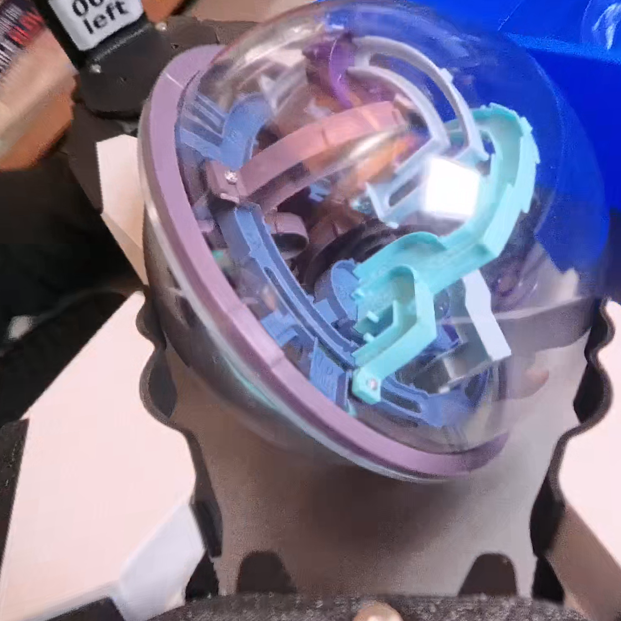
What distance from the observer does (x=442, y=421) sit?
0.10m

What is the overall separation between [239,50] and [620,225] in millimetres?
186

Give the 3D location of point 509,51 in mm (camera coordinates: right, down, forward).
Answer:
(55, -70, 116)

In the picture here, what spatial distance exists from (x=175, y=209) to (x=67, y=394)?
0.04 m

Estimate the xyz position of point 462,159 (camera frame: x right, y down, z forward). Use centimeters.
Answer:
(3.8, -3.7, 10.5)

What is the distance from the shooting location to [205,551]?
0.249 ft

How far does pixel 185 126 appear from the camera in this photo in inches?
4.57

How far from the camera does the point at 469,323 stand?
0.10 m

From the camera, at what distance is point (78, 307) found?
1.388 feet

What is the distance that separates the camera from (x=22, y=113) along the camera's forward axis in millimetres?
719

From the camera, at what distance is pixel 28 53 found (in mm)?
883

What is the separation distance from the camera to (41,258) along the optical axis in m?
0.42

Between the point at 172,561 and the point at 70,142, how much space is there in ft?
0.71

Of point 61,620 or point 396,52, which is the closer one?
point 61,620

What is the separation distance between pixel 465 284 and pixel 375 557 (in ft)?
0.53

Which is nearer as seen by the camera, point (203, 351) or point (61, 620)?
point (61, 620)

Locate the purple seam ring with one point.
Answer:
(217,307)

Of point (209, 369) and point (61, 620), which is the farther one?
point (209, 369)
